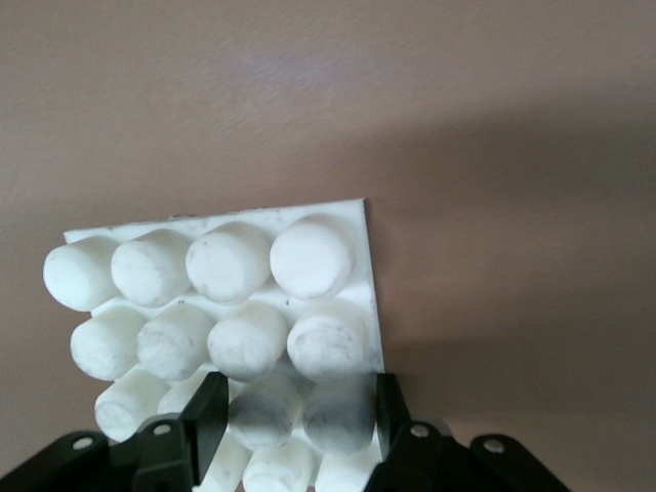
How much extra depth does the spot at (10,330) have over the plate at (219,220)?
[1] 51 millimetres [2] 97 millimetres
[1]
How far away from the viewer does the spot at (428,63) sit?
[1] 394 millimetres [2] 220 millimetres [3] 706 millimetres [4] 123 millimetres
[4]
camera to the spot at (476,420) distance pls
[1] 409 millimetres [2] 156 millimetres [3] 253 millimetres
[2]
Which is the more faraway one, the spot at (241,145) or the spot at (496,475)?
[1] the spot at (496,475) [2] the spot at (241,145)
[2]
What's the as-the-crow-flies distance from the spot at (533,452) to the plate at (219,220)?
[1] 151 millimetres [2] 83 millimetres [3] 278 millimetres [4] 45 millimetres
[1]
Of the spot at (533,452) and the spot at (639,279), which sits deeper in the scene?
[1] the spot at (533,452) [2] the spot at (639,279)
[1]
